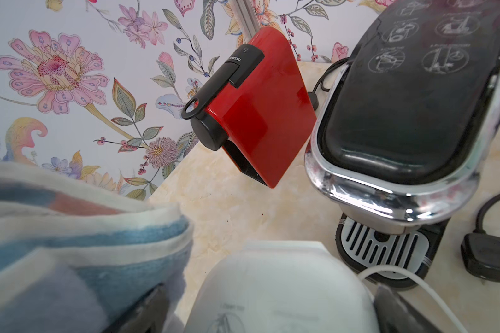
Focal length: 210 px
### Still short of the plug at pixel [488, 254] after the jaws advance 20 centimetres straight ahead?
nope

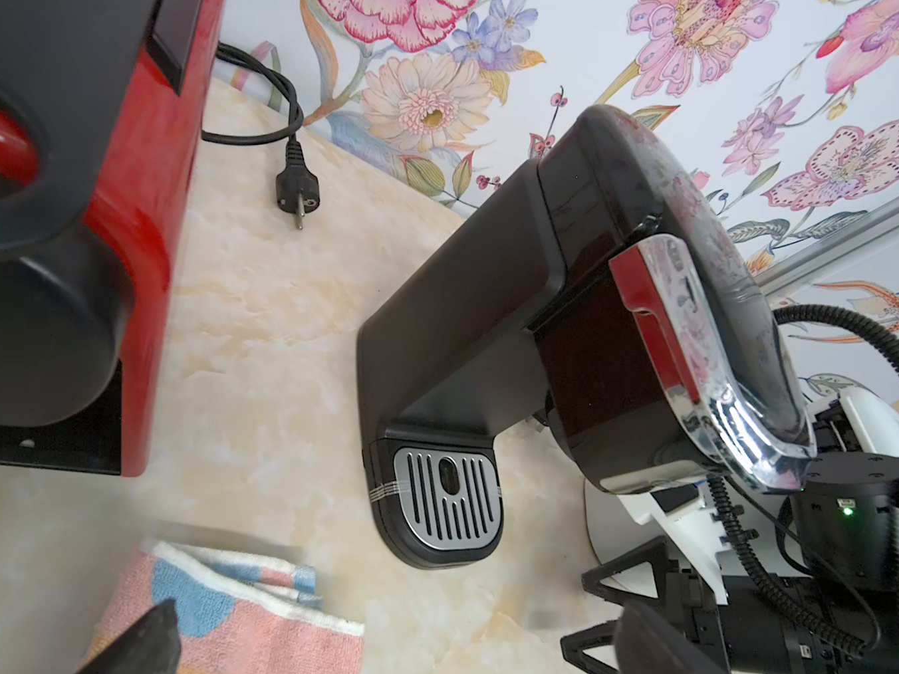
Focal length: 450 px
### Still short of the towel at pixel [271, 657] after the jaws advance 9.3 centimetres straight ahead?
nope

